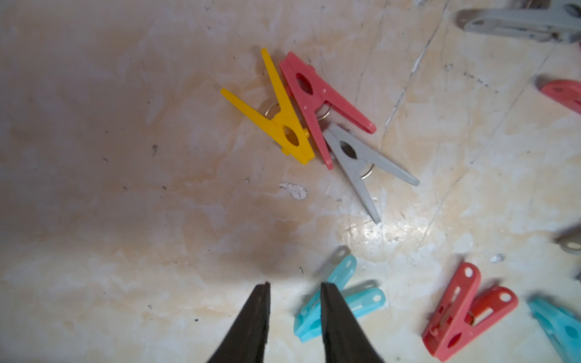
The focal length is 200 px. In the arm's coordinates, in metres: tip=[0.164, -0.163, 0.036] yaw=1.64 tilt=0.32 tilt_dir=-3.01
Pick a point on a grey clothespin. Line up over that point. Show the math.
Grey clothespin: pixel (362, 163)
Spot straight below the gripper: (293, 260)
Gap right in the image ≈ 0.035 m
Gap up in the image ≈ 0.056 m
Image right, in the arm's axes = (cos(yaw), sin(yaw)) = (cos(1.64), sin(1.64)) = (-0.069, 0.998)
Image up, in the arm's axes = (-sin(yaw), cos(yaw)) = (-0.998, -0.069)
Move = gap right × image right + gap up × image up = 0.035 × (-0.069, 0.998) + 0.056 × (-0.998, -0.069) = (-0.058, 0.031) m
Goal = tip + move = (0.164, -0.163) + (-0.058, 0.031) = (0.106, -0.132) m
Distance to move = √((-0.058)² + 0.031²) = 0.066 m
Lined up already (within 0.02 m)? 0.066 ≥ 0.02, so no
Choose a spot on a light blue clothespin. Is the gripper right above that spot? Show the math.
Light blue clothespin: pixel (365, 300)
Spot straight below the gripper: (293, 260)
Gap right in the image ≈ 0.044 m
Gap up in the image ≈ -0.022 m
Image right, in the arm's axes = (cos(yaw), sin(yaw)) = (cos(1.64), sin(1.64)) = (-0.069, 0.998)
Image up, in the arm's axes = (-sin(yaw), cos(yaw)) = (-0.998, -0.069)
Move = gap right × image right + gap up × image up = 0.044 × (-0.069, 0.998) + (-0.022) × (-0.998, -0.069) = (0.019, 0.045) m
Goal = tip + move = (0.164, -0.163) + (0.019, 0.045) = (0.183, -0.118) m
Distance to move = √(0.019² + 0.045²) = 0.049 m
Lined up (within 0.02 m)? 0.049 ≥ 0.02, so no
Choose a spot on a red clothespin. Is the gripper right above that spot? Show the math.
Red clothespin: pixel (317, 103)
Spot straight below the gripper: (293, 260)
Gap right in the image ≈ 0.012 m
Gap up in the image ≈ 0.083 m
Image right, in the arm's axes = (cos(yaw), sin(yaw)) = (cos(1.64), sin(1.64)) = (-0.069, 0.998)
Image up, in the arm's axes = (-sin(yaw), cos(yaw)) = (-0.998, -0.069)
Move = gap right × image right + gap up × image up = 0.012 × (-0.069, 0.998) + 0.083 × (-0.998, -0.069) = (-0.084, 0.006) m
Goal = tip + move = (0.164, -0.163) + (-0.084, 0.006) = (0.080, -0.157) m
Distance to move = √((-0.084)² + 0.006²) = 0.084 m
Lined up (within 0.02 m)? 0.084 ≥ 0.02, so no
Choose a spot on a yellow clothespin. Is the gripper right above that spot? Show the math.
Yellow clothespin: pixel (280, 119)
Spot straight below the gripper: (293, 260)
Gap right in the image ≈ -0.006 m
Gap up in the image ≈ 0.077 m
Image right, in the arm's axes = (cos(yaw), sin(yaw)) = (cos(1.64), sin(1.64)) = (-0.069, 0.998)
Image up, in the arm's axes = (-sin(yaw), cos(yaw)) = (-0.998, -0.069)
Move = gap right × image right + gap up × image up = -0.006 × (-0.069, 0.998) + 0.077 × (-0.998, -0.069) = (-0.076, -0.011) m
Goal = tip + move = (0.164, -0.163) + (-0.076, -0.011) = (0.088, -0.174) m
Distance to move = √((-0.076)² + (-0.011)²) = 0.077 m
Lined up (within 0.02 m)? 0.077 ≥ 0.02, so no
